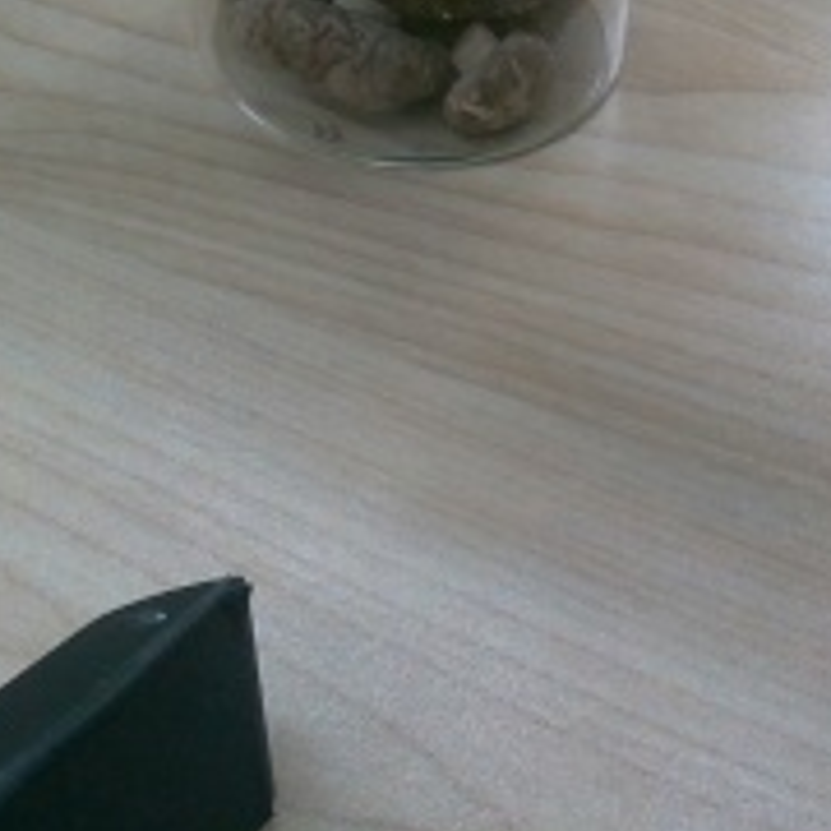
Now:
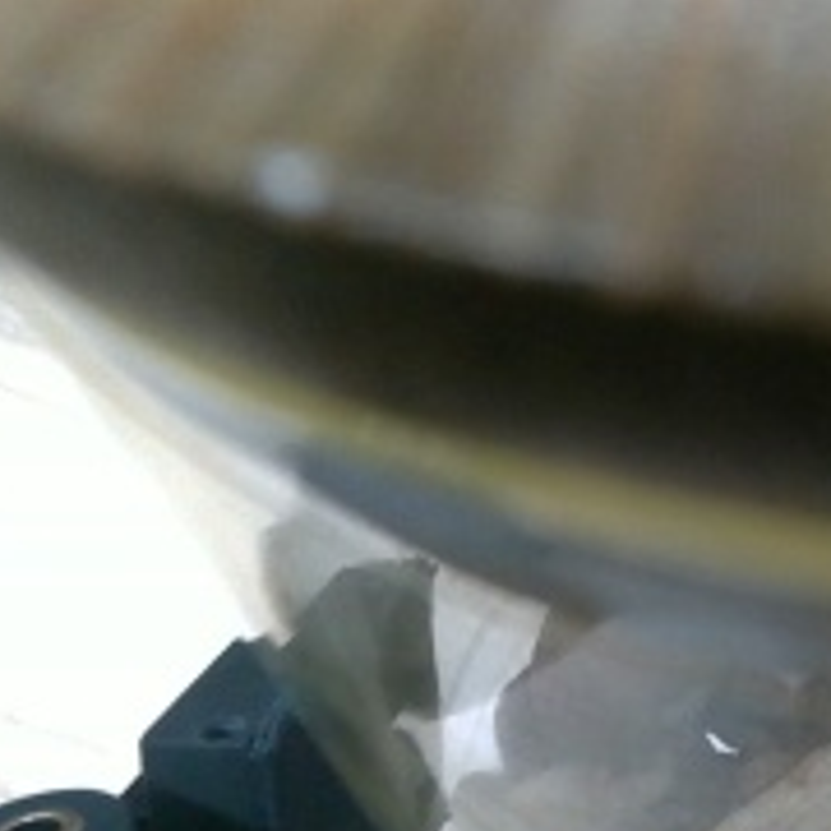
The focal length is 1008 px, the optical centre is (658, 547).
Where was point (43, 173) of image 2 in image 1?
out of view
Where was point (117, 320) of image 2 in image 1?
out of view
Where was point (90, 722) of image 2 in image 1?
out of view
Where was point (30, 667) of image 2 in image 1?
out of view
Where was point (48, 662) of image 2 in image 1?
out of view
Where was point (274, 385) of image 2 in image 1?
out of view
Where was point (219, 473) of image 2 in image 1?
out of view
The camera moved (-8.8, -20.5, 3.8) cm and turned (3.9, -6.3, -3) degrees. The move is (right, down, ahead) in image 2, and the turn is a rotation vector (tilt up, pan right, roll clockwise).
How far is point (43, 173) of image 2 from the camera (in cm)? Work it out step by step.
Match in image 1: out of view, so can't triangulate
Depth ≈ 22.5 cm
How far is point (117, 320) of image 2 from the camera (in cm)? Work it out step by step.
Match in image 1: out of view, so can't triangulate
Depth ≈ 22.0 cm
